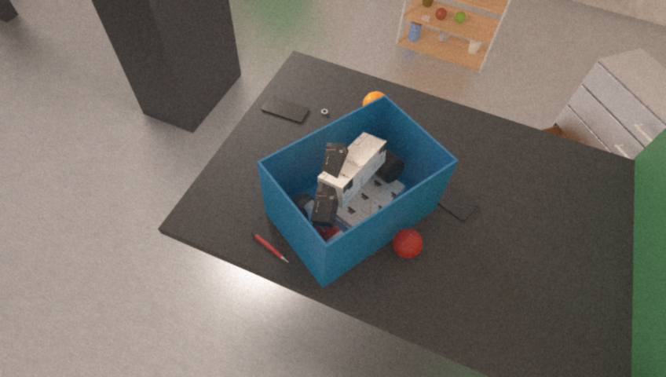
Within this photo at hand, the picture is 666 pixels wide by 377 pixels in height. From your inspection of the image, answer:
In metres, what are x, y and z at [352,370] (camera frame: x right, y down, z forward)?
(0.077, 0.723, 1.678)

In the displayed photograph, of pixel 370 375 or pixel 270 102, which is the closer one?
pixel 270 102

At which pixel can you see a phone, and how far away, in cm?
(285, 109), 132.6 cm

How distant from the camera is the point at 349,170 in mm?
966

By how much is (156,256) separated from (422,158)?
137.4 centimetres

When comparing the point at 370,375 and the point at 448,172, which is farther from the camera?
the point at 370,375

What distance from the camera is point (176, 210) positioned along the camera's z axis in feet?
3.657

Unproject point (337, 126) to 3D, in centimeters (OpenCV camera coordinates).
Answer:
(1.1, -15.2, 103.9)

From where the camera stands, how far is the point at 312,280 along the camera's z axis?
3.363 ft

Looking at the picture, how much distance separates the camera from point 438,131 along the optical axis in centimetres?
131.7

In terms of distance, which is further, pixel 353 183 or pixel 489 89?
pixel 489 89

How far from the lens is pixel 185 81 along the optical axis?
6.839ft

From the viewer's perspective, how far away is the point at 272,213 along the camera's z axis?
1066 millimetres

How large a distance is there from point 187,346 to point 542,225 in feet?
4.550

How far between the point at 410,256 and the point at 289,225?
308 mm

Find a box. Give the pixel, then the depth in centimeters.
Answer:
(326, 191), 94.4 centimeters

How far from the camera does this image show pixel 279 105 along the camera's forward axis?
1335mm

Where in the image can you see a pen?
(268,246)

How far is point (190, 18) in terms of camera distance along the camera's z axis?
194.7 centimetres

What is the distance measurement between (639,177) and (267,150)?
3.561 ft
